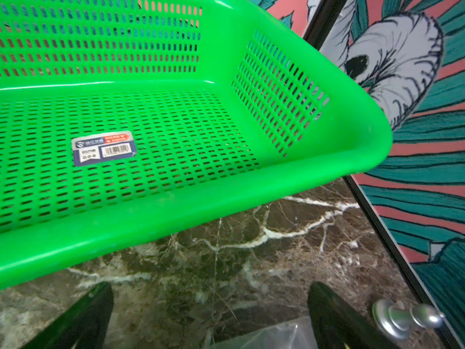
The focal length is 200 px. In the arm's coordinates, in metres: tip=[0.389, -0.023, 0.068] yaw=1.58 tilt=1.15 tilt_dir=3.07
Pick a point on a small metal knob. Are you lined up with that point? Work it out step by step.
Small metal knob: pixel (403, 317)
Where the gripper would land if it went straight down: (195, 309)
Gap right in the image ≈ 0.179 m
Gap up in the image ≈ 0.000 m
Image right, in the arm's axes = (cos(yaw), sin(yaw)) = (cos(1.58), sin(1.58)) = (-0.009, 1.000)
Image up, in the arm's axes = (-sin(yaw), cos(yaw)) = (-1.000, -0.009)
Move = gap right × image right + gap up × image up = 0.179 × (-0.009, 1.000) + 0.000 × (-1.000, -0.009) = (-0.002, 0.179) m
Target = tip + move = (0.389, -0.023) + (-0.002, 0.179) = (0.387, 0.156) m
Length of the move = √((-0.002)² + 0.179²) = 0.179 m
Lined up (within 0.02 m)? 0.179 ≥ 0.02, so no
